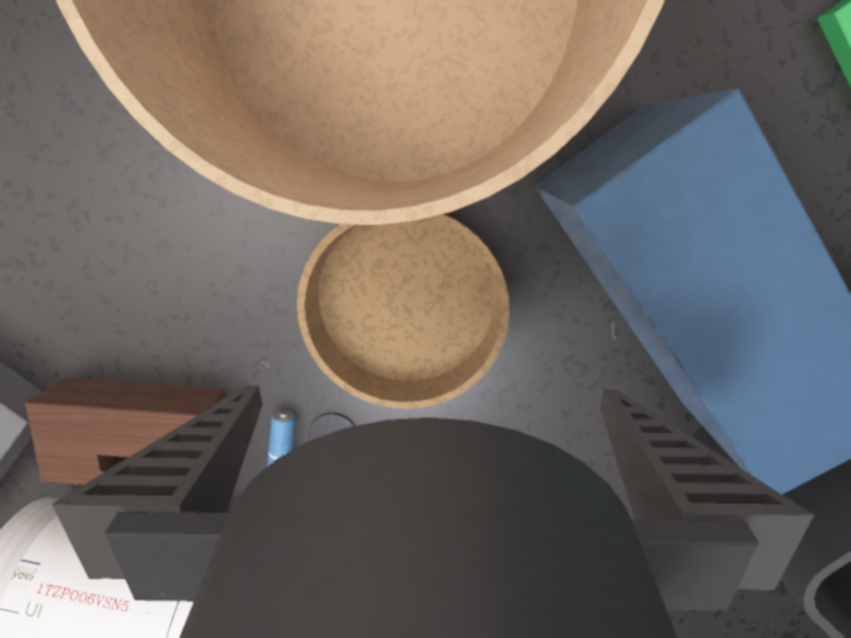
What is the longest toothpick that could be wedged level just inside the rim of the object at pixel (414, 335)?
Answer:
Approx. 0.077 m.
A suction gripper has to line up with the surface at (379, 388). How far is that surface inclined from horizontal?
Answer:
Approx. 85°.
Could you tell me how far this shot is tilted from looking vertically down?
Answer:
Approx. 19°.
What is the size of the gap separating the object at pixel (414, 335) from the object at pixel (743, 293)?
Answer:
Approx. 0.028 m.
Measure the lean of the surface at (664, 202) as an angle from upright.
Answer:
Approx. 90°.
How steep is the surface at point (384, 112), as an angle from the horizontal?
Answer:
Approx. 0°.
